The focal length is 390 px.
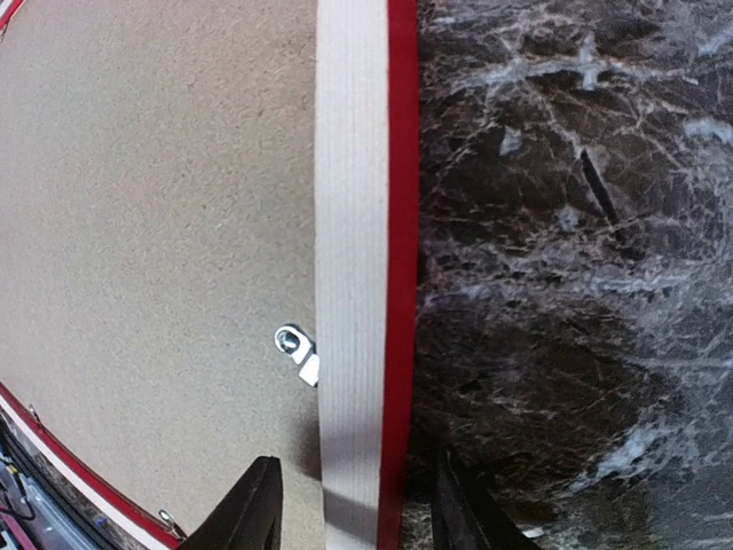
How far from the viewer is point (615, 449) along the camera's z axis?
2.95 inches

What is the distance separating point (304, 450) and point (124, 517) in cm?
14.1

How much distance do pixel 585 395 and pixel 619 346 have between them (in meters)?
0.01

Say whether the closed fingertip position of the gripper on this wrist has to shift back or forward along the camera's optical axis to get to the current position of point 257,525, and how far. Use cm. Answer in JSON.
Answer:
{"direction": "back", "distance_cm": 2.3}

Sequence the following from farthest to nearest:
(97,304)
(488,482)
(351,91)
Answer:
(97,304) > (488,482) > (351,91)

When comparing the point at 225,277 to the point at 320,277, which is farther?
the point at 225,277

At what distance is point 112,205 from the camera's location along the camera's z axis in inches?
4.82

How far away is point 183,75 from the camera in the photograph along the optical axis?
0.10 metres

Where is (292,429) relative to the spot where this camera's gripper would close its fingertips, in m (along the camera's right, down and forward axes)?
(-0.019, -0.007, 0.014)

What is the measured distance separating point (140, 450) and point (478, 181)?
0.17m

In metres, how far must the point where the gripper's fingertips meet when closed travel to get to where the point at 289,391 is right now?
0.03

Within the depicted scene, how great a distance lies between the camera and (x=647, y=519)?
0.235 ft

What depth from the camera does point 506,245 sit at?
81mm

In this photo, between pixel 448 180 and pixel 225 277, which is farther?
pixel 225 277

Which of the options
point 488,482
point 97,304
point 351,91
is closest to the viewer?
point 351,91

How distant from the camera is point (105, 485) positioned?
17.4cm

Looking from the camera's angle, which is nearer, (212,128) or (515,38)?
(515,38)

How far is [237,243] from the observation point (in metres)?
0.10

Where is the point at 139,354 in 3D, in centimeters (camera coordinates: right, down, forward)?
(-8.1, 2.9, 13.0)

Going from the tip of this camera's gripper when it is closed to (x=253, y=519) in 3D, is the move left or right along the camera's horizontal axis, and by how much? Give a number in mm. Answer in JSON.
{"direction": "left", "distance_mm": 21}

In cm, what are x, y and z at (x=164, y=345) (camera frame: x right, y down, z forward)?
(-6.6, 2.4, 12.2)

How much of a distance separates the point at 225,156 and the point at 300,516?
0.12 m

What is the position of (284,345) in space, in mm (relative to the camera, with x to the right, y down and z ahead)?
(-19, 19, 103)

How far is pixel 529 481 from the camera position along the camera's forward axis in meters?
0.09

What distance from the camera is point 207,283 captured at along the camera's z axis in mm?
109

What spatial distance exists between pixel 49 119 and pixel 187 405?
0.15m
